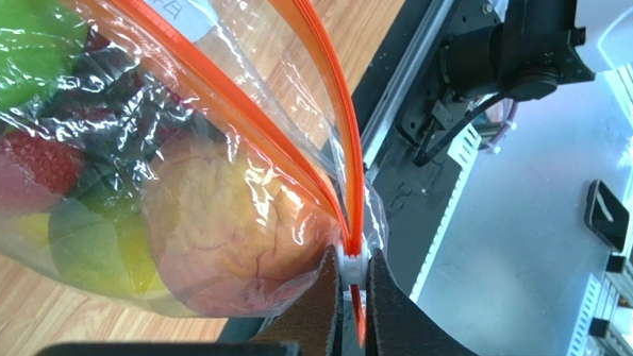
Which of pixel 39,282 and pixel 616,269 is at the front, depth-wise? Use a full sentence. Comparing how far pixel 39,282 and pixel 616,269 are from the camera, the nearer is pixel 39,282.
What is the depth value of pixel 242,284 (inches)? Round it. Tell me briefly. The camera depth at pixel 242,284 is 6 inches.
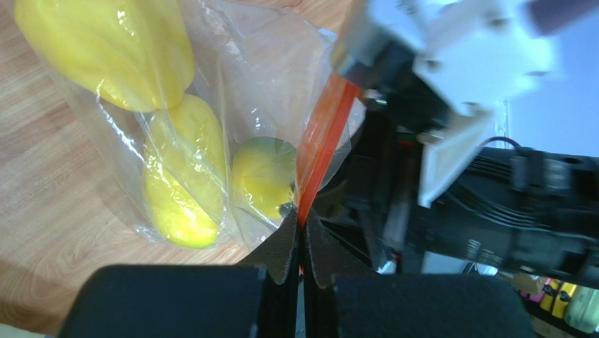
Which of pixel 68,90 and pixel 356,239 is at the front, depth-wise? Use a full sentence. Comparing how far pixel 68,90 and pixel 356,239 are from the camera, the nearer is pixel 356,239.
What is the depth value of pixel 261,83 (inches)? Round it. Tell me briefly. The camera depth at pixel 261,83 is 10 inches.
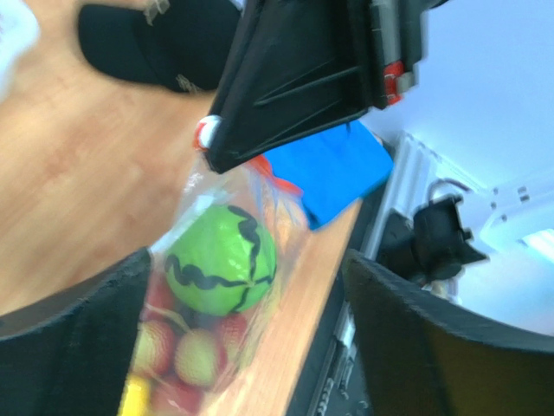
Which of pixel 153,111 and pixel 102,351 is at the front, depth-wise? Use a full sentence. Comparing how far pixel 153,111 and pixel 102,351 are from the camera, the nearer is pixel 102,351.
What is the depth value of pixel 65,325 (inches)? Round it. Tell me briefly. The camera depth at pixel 65,325 is 3 inches.
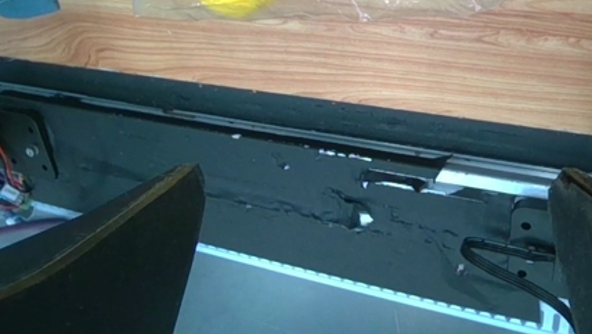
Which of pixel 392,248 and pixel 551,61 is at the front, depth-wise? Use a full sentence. Comparing how far pixel 392,248 and pixel 551,61 are from the camera, the nearer is pixel 551,61.
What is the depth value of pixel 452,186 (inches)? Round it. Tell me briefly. The camera depth at pixel 452,186 is 15 inches.
